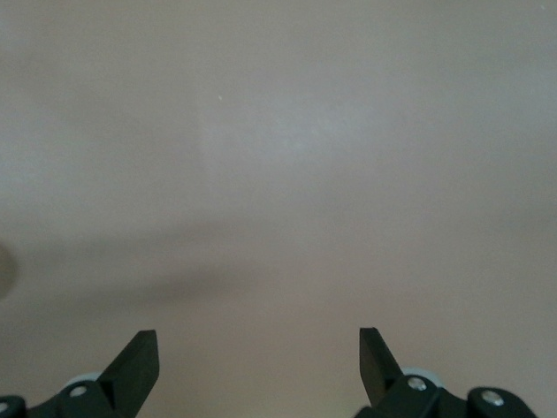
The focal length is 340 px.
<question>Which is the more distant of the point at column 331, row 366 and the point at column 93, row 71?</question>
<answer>point at column 331, row 366</answer>
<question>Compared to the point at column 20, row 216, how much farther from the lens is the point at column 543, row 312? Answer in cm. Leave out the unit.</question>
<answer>10.3</answer>
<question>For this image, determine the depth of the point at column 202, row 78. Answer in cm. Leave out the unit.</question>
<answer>58.8</answer>
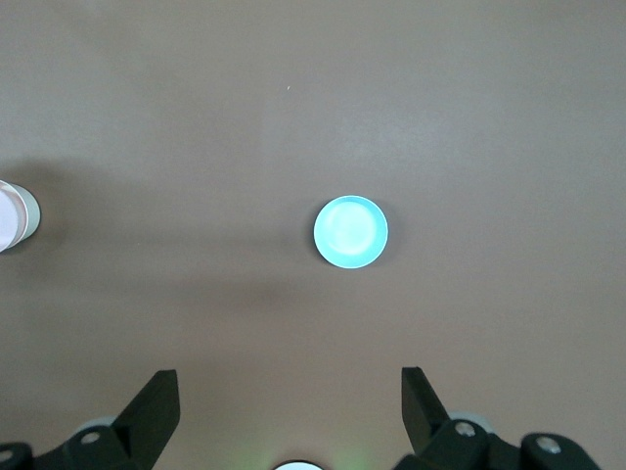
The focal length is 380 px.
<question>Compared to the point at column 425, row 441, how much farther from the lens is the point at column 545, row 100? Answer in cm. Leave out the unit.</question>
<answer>50.4</answer>
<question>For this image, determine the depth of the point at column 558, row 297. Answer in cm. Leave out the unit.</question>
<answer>67.0</answer>
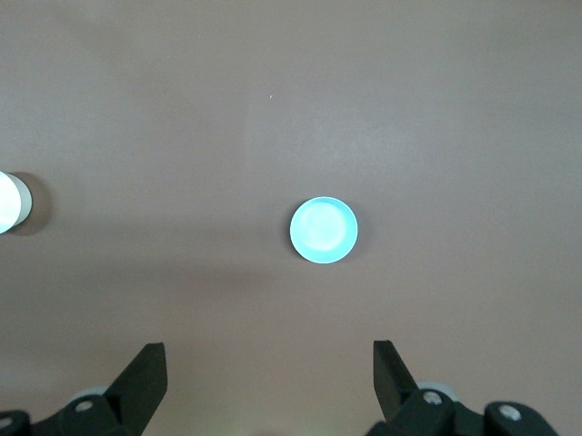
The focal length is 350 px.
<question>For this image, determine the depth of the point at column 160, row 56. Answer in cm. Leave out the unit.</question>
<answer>63.1</answer>
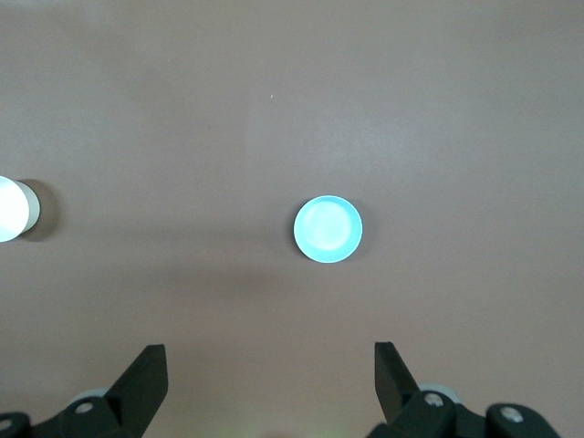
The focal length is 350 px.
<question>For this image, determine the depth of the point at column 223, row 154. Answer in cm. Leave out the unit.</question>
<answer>65.6</answer>
